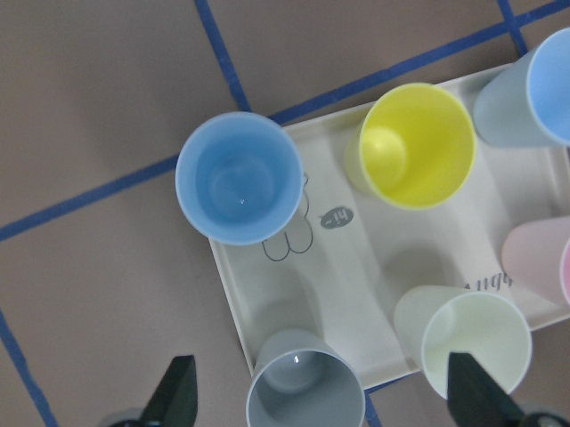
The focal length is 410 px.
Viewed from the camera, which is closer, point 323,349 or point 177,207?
point 323,349

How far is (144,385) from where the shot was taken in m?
0.331

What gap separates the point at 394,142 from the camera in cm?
33.1

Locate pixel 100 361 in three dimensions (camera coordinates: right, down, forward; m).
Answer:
(-0.148, 0.116, 0.327)

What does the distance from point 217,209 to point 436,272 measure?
0.190 meters

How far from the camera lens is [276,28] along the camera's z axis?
33.1cm

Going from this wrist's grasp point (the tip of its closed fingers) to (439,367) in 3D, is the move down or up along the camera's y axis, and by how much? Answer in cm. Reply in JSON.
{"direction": "down", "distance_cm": 5.2}

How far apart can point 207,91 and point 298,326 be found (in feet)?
0.669

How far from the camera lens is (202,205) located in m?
0.276

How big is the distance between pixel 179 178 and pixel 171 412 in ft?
0.498

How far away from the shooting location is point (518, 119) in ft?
0.922

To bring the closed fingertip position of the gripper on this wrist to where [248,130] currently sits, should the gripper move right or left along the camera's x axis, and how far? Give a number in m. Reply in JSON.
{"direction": "left", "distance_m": 0.037}

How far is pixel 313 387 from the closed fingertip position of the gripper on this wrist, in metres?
0.185

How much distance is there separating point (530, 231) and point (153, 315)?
0.998 feet

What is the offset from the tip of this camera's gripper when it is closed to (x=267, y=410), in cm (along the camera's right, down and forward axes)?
(-2.7, 8.7, 14.5)

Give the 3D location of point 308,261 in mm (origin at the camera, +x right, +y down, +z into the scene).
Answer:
(17, 39, 340)

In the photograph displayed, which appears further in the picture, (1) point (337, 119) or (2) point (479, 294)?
(1) point (337, 119)

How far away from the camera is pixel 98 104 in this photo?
31.9cm

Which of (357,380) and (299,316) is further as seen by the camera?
(299,316)

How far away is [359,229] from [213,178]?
0.414 feet

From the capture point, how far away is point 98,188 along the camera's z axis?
32.1 cm

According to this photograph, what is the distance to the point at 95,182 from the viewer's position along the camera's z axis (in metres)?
0.320

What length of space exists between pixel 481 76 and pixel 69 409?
1.412 feet

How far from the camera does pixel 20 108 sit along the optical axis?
0.312 m

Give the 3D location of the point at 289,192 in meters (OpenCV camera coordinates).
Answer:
(0.002, -0.015, 0.269)

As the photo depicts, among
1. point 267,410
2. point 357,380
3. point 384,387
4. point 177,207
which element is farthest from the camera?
point 384,387

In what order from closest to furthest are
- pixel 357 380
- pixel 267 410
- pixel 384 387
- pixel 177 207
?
1. pixel 357 380
2. pixel 267 410
3. pixel 177 207
4. pixel 384 387
